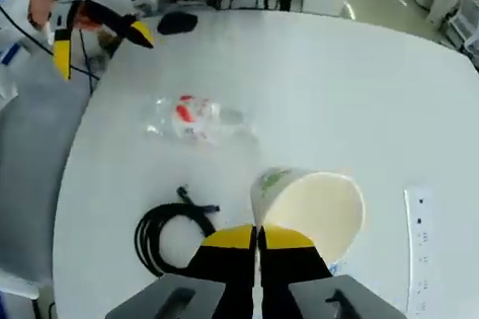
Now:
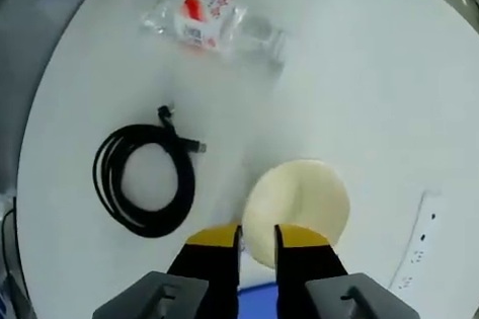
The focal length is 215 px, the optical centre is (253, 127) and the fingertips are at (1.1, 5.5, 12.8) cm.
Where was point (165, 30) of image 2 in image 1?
[166, 133]
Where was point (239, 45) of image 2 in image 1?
[223, 131]
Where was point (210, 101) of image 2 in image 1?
[213, 176]
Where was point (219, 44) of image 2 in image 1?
[209, 135]
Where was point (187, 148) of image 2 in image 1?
[205, 212]
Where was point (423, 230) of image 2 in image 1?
[417, 215]
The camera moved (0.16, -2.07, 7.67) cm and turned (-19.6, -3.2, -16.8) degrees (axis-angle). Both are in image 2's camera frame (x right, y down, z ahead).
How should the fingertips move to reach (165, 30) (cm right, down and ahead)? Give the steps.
In image 1: (166, 133)
Lens distortion: too large to triangulate
Depth by eye ~ 19.9 cm
Right of the camera ~ -9.4 cm
Down from the camera ~ -10.3 cm
Offset = (right, down, depth) - fingertips = (-9.4, -10.3, 19.9) - (1.1, 5.5, 12.8) = (-10.5, -15.8, 7.1) cm
If I closed now, would that point be between the fingertips? no
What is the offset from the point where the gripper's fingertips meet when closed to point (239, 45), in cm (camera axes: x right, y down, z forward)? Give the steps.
In image 1: (223, 131)
Lens distortion: small
With the camera's turn undone = (223, 131) rotated by (19.6, 3.2, 16.8) degrees = (245, 48)
Disparity in x = 245 - 239 = 6 px, too small to triangulate
Depth by eye ~ 18.5 cm
Right of the camera ~ -1.3 cm
Down from the camera ~ -7.5 cm
Offset = (right, down, depth) - fingertips = (-1.3, -7.5, 18.5) - (1.1, 5.5, 12.8) = (-2.4, -13.0, 5.7) cm
If I closed now, would that point be between the fingertips? no
